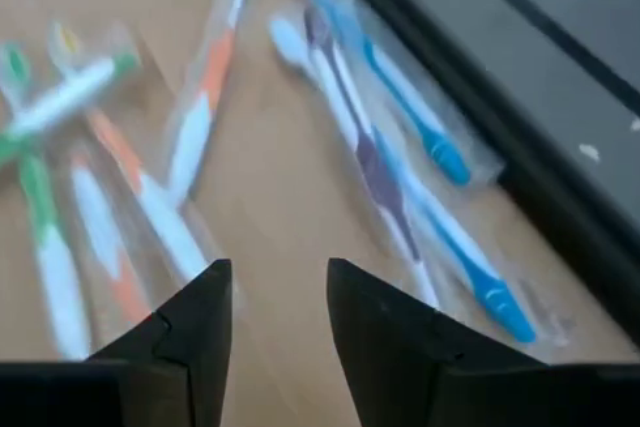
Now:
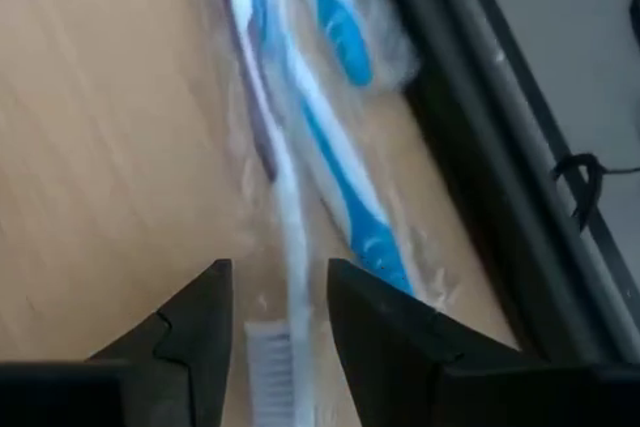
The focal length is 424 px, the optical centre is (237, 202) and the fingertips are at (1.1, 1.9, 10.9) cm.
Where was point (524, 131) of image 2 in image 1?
[598, 198]
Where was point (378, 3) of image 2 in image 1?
[464, 129]
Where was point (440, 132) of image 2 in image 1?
[534, 205]
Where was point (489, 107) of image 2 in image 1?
[564, 183]
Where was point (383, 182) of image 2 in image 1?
[490, 247]
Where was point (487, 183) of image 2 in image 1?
[578, 240]
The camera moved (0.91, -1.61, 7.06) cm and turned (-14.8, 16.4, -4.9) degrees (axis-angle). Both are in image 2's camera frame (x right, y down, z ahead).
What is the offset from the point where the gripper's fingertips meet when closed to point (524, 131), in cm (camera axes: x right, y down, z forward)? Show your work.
In image 1: (598, 198)
Lens distortion: small
Without the rotation = (598, 198) rotated by (14.8, -16.4, 4.9) degrees = (435, 118)
Shift in x = 435 - 524 = -89 px
Pixels from centre = 435 - 237 = 198 px
Depth = (focal length · move right - pixels from centre · move ahead) / shift = (424 · 0.91 - 198 · 7.06) / (-89) = (385.84 - 1397.88) / (-89) = -1012.04 / (-89) = 11.4 cm
Right of the camera = (x - centre x) · depth / focal length = (524 - 237) · 11.4 / 424 = 7.7 cm
Down from the camera = (y - centre y) · depth / focal length = (131 - 202) · 11.4 / 424 = -1.9 cm
Offset = (right, down, depth) - fingertips = (7.7, -1.9, 11.4) - (1.1, 1.9, 10.9) = (6.6, -3.8, 0.5) cm
Would the fingertips close on that exact spot? no
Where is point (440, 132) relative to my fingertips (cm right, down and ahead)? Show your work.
In image 1: (534, 205)
Lens distortion: small
Without the rotation = (534, 205) rotated by (14.8, -16.4, 4.9) degrees = (387, 118)
Shift in x = 387 - 440 = -53 px
Pixels from centre = 387 - 237 = 150 px
Depth = (focal length · move right - pixels from centre · move ahead) / shift = (424 · 0.91 - 150 · 7.06) / (-53) = (385.84 - 1059) / (-53) = -673.16 / (-53) = 12.7 cm
Right of the camera = (x - centre x) · depth / focal length = (440 - 237) · 12.7 / 424 = 6.1 cm
Down from the camera = (y - centre y) · depth / focal length = (132 - 202) · 12.7 / 424 = -2.1 cm
Offset = (right, down, depth) - fingertips = (6.1, -2.1, 12.7) - (1.1, 1.9, 10.9) = (5.0, -4.0, 1.8) cm
Would the fingertips close on that exact spot? no
